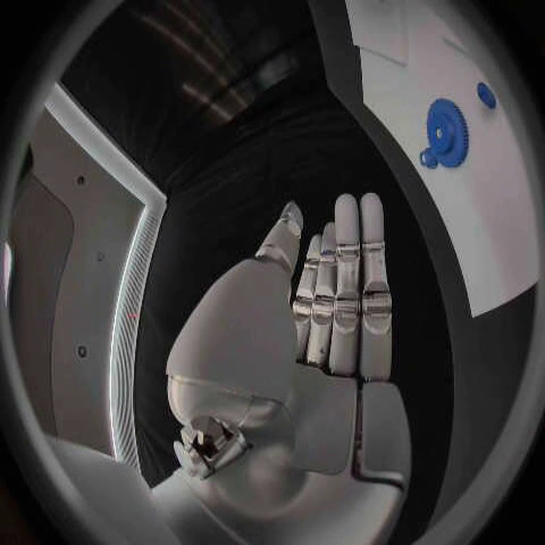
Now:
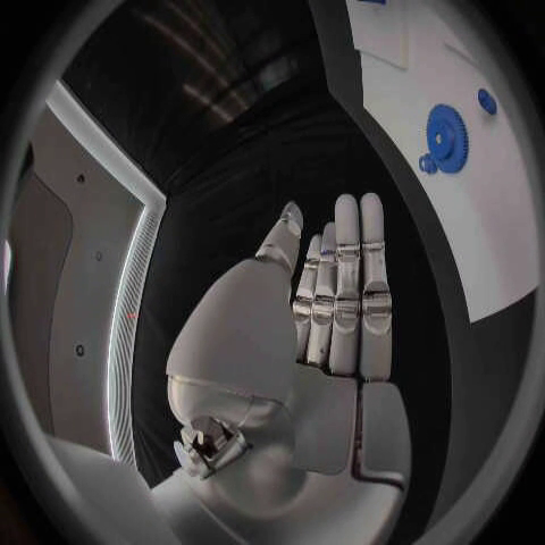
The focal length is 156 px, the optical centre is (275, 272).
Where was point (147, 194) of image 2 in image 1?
[147, 194]
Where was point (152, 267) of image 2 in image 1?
[153, 267]
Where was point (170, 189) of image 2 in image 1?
[170, 188]
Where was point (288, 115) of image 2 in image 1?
[288, 113]
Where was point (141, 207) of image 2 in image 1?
[141, 207]
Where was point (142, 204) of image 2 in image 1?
[142, 205]
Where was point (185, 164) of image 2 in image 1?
[185, 163]
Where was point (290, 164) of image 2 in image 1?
[289, 161]
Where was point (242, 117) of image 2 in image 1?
[241, 115]
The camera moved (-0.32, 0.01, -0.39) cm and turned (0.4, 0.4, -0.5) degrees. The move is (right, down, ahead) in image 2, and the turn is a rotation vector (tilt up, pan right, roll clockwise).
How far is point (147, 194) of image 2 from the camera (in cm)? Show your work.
Match in image 1: (147, 194)
Lens distortion: too large to triangulate
Depth by eye: about 121.6 cm
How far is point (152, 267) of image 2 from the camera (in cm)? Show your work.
Match in image 1: (153, 267)
Lens distortion: too large to triangulate
Depth by eye: about 117.2 cm
